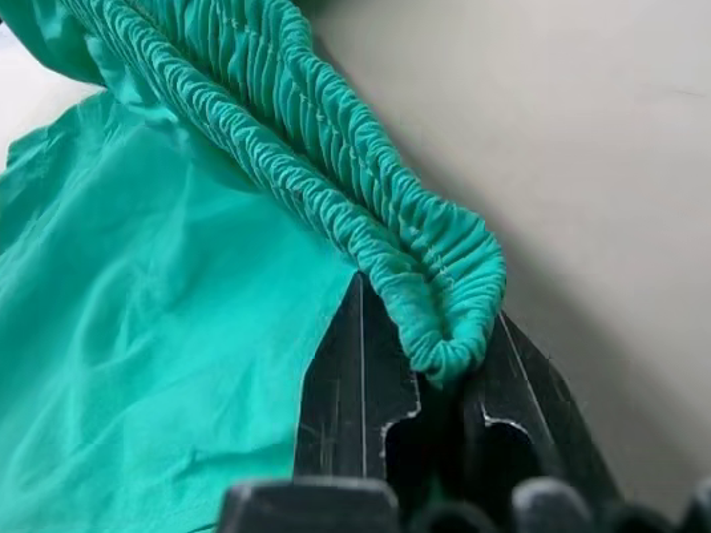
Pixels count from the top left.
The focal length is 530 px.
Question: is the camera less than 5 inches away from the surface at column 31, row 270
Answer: nope

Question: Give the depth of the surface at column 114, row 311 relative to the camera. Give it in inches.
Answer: Maybe 7 inches.

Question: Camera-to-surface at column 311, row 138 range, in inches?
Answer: 3 inches or so.

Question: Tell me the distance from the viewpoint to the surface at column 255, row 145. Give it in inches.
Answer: Roughly 3 inches from the viewpoint.

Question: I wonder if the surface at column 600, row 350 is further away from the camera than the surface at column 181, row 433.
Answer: nope

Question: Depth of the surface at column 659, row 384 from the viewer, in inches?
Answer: Around 4 inches.

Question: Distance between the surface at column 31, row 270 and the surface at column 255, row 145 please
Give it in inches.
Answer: ~7 inches

